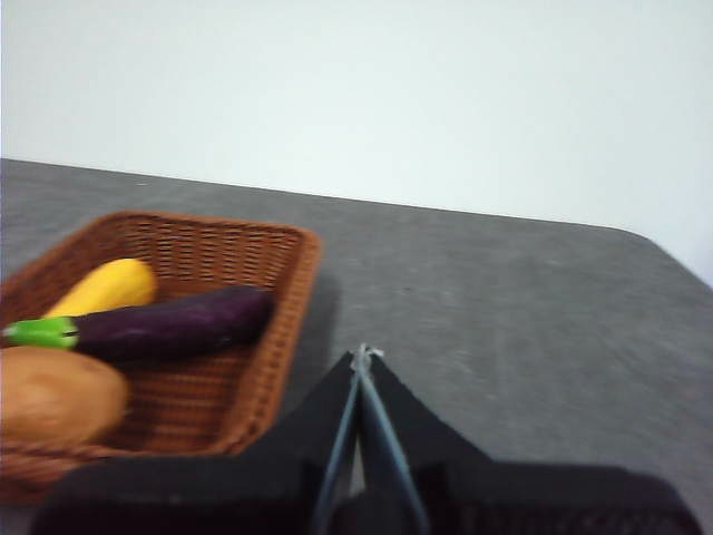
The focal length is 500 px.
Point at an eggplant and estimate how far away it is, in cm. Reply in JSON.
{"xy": [208, 322], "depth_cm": 34.0}
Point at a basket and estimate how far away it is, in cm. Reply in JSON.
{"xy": [212, 404], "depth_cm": 32.3}
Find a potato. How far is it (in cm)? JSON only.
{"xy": [65, 398], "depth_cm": 24.3}
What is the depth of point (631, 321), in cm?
50.9
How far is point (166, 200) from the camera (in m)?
0.678
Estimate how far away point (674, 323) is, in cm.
51.3
